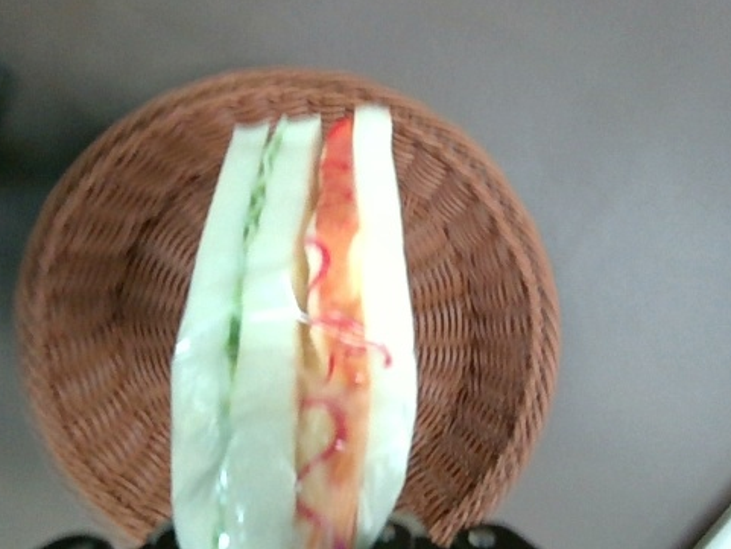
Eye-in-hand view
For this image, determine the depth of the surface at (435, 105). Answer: Somewhere near 35.1 cm.
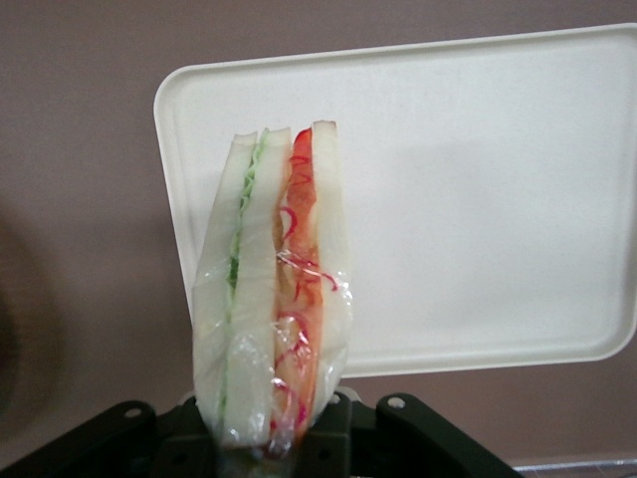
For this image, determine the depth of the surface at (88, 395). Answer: Somewhere near 37.3 cm.
